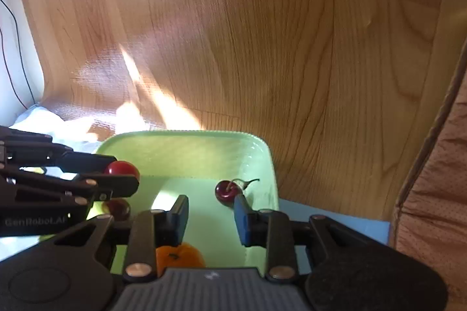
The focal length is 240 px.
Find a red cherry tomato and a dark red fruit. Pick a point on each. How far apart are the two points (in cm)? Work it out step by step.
Red cherry tomato: at (122, 169), depth: about 18.2 cm
Dark red fruit: at (117, 208), depth: about 20.5 cm
Gap across the image: about 4.2 cm
Depth gap = 20.5 - 18.2 = 2.3 cm
Distance = sqrt(gap across the image^2 + depth gap^2) = sqrt(4.2^2 + 2.3^2) = 4.8 cm
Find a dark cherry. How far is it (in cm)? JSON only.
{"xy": [226, 190], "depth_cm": 21.6}
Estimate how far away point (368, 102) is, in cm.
18.1
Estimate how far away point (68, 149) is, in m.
0.172
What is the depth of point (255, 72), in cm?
22.3
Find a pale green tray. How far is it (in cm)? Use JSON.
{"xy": [183, 135], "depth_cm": 25.5}
